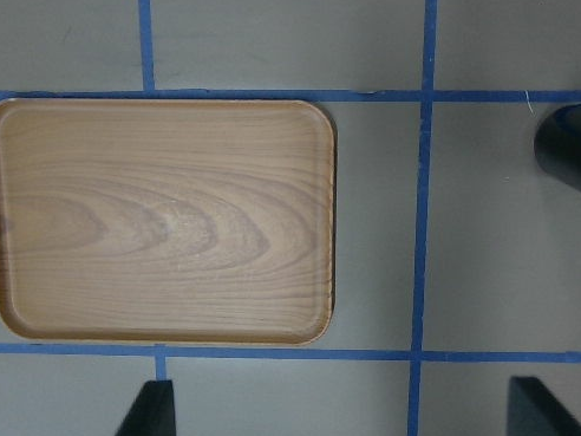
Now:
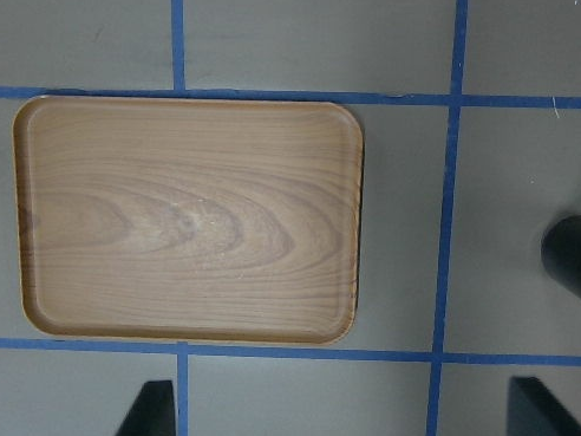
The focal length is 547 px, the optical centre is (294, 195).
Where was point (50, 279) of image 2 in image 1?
[25, 283]
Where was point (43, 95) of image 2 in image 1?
[12, 98]
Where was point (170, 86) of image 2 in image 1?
[140, 87]
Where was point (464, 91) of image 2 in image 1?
[436, 87]
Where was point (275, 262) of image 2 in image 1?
[250, 263]
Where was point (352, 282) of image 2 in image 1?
[328, 282]
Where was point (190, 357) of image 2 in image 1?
[168, 359]
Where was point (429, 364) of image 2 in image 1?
[408, 363]
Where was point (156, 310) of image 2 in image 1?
[132, 312]
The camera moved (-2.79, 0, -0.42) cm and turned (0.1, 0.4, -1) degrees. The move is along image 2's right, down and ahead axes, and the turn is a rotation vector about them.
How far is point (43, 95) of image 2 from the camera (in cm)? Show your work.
Same point in image 1: (12, 98)
Lens distortion: small
With the camera's turn undone = (12, 98) rotated by (-0.1, -0.4, 1) degrees = (9, 94)
Parallax in x = 9 - 43 = -34 px
Pixels from centre = 9 - 294 = -285 px
Depth = (focal length · move right - pixels from centre · move ahead) / parallax = (547 · (-2.79) - (-285) · (-0.42)) / (-34) = (-1526.13 - 119.7) / (-34) = -1645.83 / (-34) = 48.4 cm
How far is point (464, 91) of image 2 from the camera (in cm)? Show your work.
Same point in image 1: (436, 87)
Lens distortion: small
With the camera's turn undone = (436, 87) rotated by (-0.1, -0.4, 1) degrees = (434, 91)
Parallax in x = 434 - 464 = -30 px
Pixels from centre = 434 - 294 = 140 px
Depth = (focal length · move right - pixels from centre · move ahead) / parallax = (547 · (-2.79) - 140 · (-0.42)) / (-30) = (-1526.13 - (-58.8)) / (-30) = -1467.33 / (-30) = 48.9 cm
